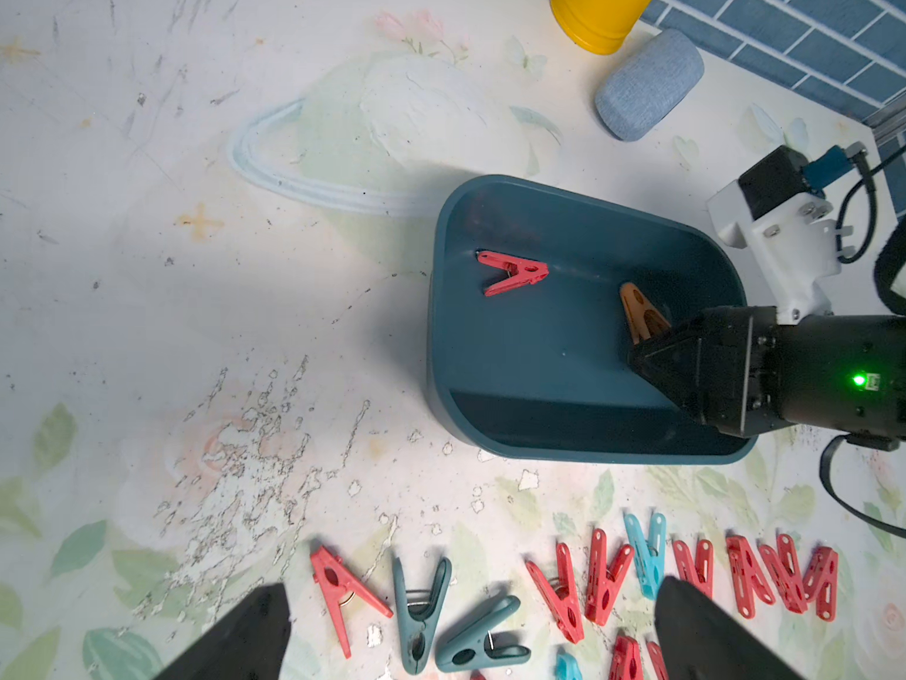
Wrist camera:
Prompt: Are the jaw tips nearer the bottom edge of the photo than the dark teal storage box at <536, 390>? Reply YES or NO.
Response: YES

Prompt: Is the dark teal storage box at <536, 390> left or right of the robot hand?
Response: Right

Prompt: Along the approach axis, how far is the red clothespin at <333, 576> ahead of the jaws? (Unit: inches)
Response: Roughly 3.4 inches

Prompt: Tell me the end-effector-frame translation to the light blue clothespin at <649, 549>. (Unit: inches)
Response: Right 5.3 inches, then down 6.4 inches, then forward 5.6 inches

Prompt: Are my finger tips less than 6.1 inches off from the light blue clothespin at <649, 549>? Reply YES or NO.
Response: NO

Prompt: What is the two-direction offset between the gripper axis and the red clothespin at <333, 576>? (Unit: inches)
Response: Left 3.1 inches, then down 4.4 inches

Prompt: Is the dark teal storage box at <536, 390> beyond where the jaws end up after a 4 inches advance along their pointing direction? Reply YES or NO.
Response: YES

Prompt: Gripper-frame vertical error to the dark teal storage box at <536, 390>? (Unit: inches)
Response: Down 2.4 inches

